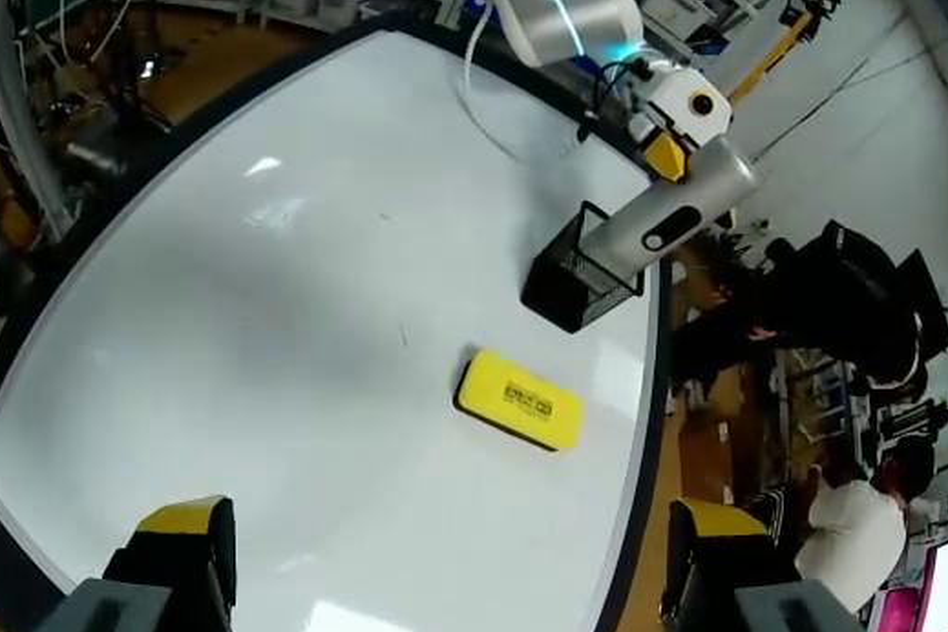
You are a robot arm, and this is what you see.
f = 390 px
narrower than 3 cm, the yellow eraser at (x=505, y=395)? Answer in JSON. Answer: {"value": false}
